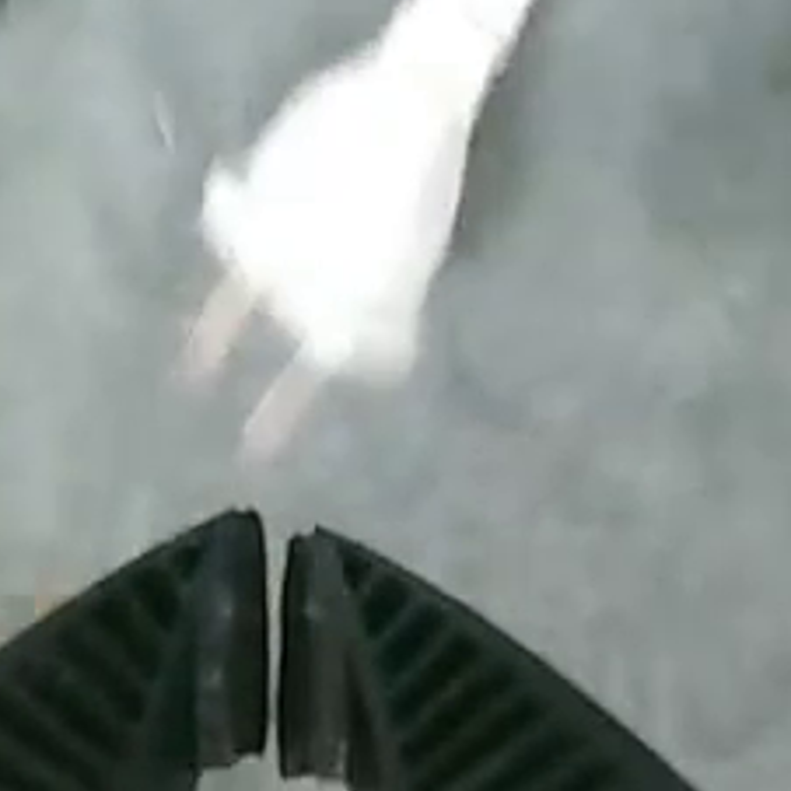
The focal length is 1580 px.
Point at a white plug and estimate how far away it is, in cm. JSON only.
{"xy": [327, 236], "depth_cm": 15.7}
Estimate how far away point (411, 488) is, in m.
0.186
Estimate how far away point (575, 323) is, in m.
0.168
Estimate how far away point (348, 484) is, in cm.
18.6
